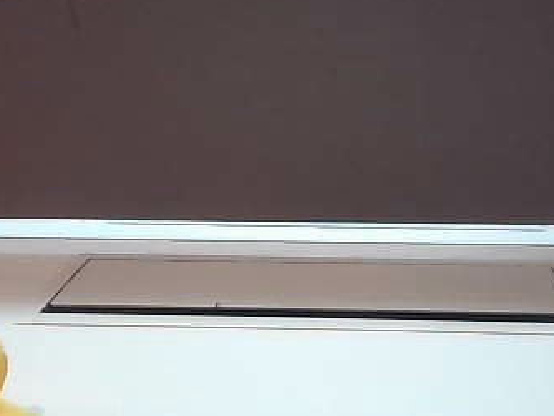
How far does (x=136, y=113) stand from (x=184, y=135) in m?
0.040

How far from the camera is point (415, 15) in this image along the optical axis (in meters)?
0.558

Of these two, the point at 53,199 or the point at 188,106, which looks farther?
the point at 53,199

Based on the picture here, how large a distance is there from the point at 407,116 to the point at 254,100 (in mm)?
120

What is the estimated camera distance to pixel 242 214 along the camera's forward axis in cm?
63.4

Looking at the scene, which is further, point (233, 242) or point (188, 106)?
point (233, 242)

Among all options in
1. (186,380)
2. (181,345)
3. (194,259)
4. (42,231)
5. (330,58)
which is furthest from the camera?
(42,231)

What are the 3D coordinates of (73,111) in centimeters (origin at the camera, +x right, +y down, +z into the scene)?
(-15.9, -7.6, 61.9)

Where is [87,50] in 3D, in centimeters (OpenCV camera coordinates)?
(-14.4, -12.0, 59.9)

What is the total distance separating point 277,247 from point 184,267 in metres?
0.079

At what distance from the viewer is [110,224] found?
66.9 centimetres

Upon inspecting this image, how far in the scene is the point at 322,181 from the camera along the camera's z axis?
61.5 cm

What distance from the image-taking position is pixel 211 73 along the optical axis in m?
0.593

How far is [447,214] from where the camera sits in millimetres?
612

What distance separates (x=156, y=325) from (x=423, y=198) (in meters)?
0.238

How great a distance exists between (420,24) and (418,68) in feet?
0.108

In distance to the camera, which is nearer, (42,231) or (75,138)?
(75,138)

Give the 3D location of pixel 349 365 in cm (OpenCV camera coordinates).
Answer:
(4.4, 9.7, 45.9)

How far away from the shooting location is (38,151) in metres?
0.636

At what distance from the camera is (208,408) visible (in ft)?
1.397

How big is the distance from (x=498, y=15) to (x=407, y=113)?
98 millimetres

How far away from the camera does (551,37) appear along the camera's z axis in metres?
0.550

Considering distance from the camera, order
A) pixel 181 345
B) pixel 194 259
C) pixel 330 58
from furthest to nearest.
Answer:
1. pixel 194 259
2. pixel 330 58
3. pixel 181 345
